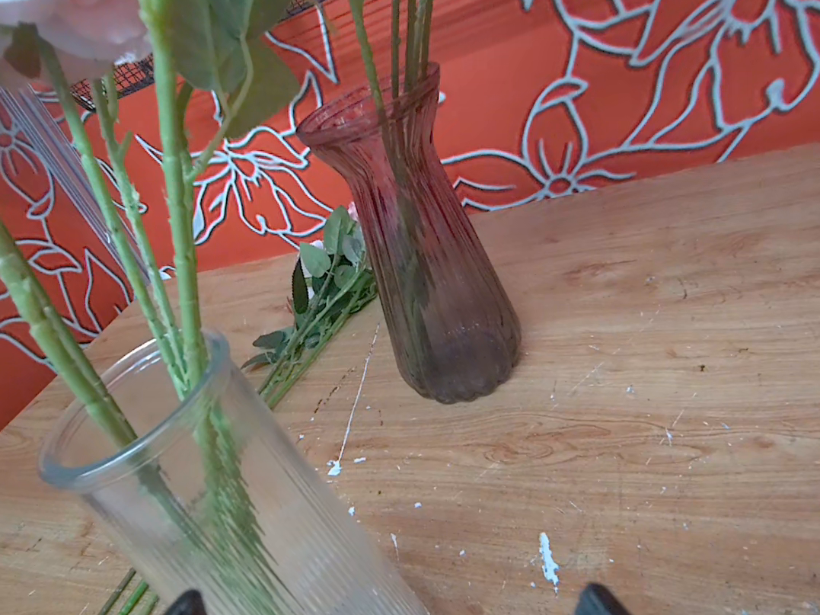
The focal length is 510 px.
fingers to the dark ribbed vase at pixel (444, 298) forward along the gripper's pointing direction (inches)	10.6
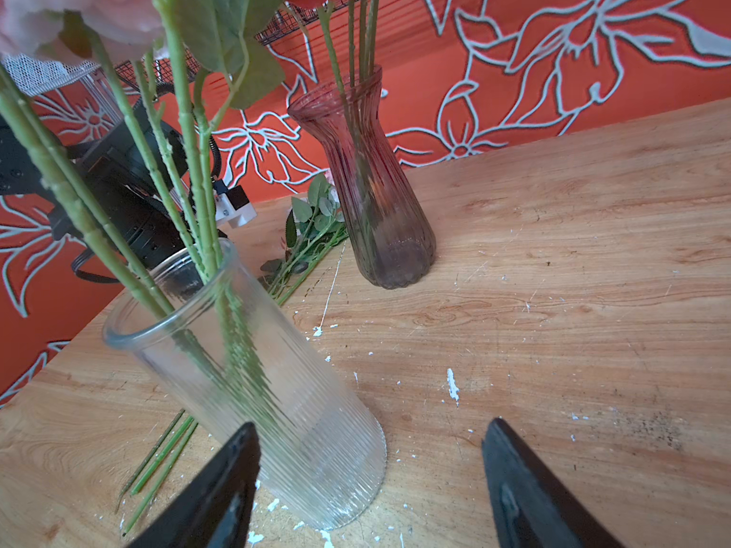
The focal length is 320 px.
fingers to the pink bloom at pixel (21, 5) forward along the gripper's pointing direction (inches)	2.3
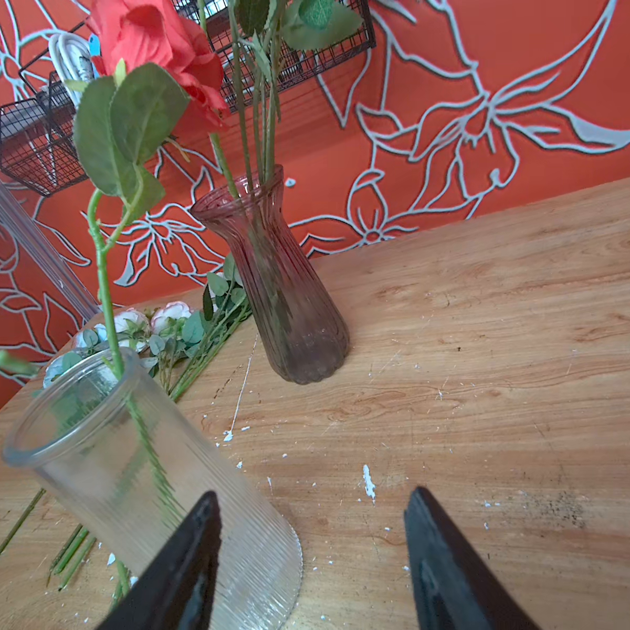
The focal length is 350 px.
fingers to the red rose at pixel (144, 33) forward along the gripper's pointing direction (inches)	6.0
